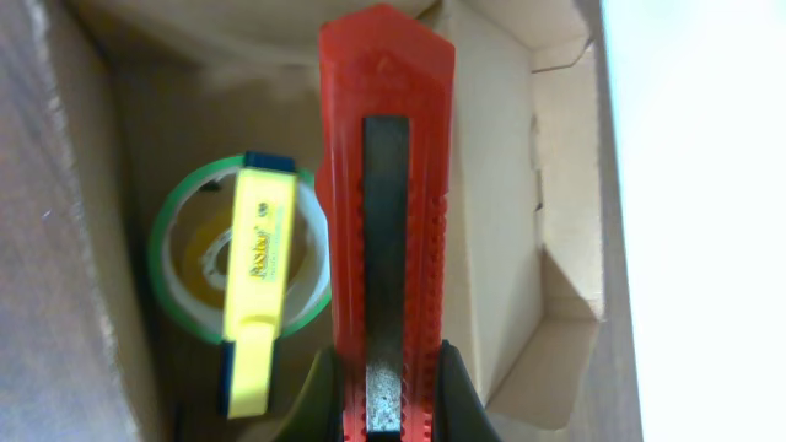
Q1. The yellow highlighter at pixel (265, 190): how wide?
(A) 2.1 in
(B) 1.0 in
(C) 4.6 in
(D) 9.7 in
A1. B

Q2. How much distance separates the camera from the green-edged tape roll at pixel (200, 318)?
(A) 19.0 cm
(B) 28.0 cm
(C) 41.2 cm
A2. A

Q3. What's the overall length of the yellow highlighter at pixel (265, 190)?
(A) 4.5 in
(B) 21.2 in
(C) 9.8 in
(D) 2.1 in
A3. A

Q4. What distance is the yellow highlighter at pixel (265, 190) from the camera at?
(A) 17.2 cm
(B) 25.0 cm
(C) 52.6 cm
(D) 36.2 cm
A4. A

